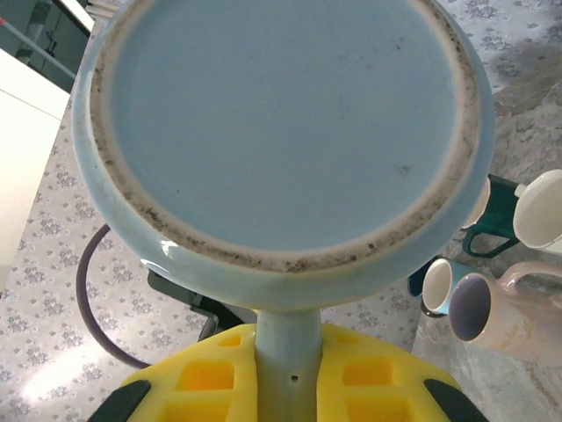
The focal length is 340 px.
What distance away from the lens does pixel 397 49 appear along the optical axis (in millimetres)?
87

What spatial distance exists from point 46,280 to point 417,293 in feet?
2.684

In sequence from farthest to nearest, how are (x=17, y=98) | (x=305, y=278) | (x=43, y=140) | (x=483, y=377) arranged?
(x=43, y=140) > (x=17, y=98) > (x=483, y=377) > (x=305, y=278)

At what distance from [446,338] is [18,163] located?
255.7 cm

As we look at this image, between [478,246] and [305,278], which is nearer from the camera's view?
[305,278]

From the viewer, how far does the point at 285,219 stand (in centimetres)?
7.3

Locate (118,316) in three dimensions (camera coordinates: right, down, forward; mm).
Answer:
(-376, 241, 786)

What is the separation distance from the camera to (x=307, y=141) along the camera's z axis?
0.079 meters

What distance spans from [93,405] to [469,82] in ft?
3.153

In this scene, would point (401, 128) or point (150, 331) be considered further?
point (150, 331)

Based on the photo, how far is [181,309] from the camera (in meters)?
0.791

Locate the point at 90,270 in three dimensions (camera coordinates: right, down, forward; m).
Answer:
(-0.446, 0.137, 0.790)

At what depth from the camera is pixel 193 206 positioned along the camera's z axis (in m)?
0.073

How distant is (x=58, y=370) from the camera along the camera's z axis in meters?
0.775

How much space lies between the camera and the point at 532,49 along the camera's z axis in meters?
0.567

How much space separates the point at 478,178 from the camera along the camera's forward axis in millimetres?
78

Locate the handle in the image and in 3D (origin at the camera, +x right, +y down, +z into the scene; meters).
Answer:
[288,352], at (0.001, 0.029, 0.071)

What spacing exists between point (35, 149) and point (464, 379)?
266.3cm
